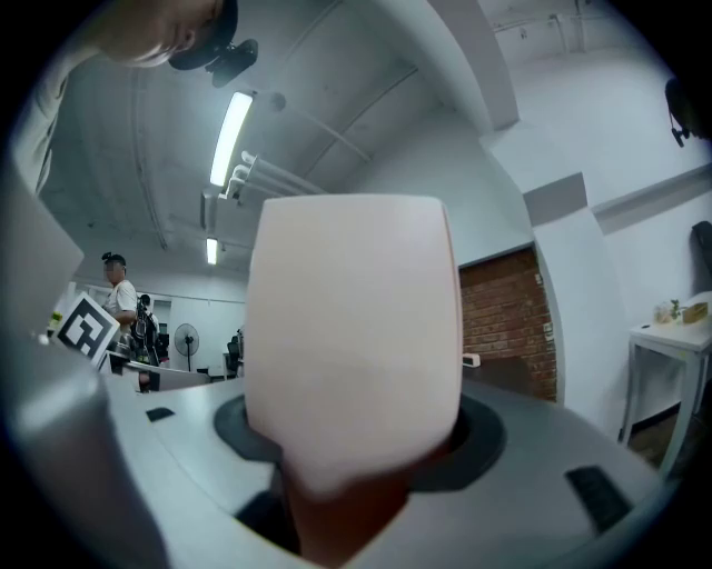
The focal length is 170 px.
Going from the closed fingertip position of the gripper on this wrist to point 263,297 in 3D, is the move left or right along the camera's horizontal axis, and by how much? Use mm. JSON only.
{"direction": "left", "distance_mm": 25}

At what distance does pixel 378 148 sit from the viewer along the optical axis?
179.3 centimetres

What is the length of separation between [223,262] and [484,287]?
5.707m

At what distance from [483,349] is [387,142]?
236.7 centimetres

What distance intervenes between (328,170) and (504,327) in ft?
8.460

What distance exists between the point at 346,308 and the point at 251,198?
10.006ft

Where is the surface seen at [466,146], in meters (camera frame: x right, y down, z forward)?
(0.925, -1.168, 1.033)

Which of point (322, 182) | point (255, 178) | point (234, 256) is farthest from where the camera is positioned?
point (234, 256)

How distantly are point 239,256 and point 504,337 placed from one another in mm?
5271

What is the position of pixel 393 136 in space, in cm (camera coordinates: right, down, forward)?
(43.7, -180.8, 164.1)

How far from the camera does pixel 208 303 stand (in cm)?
369.1

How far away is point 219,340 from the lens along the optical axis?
11.892ft

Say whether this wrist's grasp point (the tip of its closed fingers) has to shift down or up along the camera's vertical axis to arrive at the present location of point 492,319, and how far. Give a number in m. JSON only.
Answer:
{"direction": "down", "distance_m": 0.193}

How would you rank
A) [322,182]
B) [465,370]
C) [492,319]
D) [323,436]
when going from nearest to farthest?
[323,436] → [465,370] → [492,319] → [322,182]

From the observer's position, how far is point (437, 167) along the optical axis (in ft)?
4.012

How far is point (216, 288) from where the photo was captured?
3.968 metres

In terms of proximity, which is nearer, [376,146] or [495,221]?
[495,221]

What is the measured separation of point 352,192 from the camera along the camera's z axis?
2033 millimetres

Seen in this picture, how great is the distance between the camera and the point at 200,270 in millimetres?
3748

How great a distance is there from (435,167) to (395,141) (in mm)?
777

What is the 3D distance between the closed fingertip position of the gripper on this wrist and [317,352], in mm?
66

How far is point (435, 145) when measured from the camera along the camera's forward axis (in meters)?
1.241

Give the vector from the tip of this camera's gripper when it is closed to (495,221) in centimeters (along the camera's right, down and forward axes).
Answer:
(92.4, -46.5, 78.7)

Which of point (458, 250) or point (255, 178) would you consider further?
point (255, 178)

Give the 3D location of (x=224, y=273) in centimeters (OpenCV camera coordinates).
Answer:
(-395.6, -28.4, 421.3)

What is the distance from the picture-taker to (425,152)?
1.316 m

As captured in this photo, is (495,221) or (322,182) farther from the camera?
(322,182)
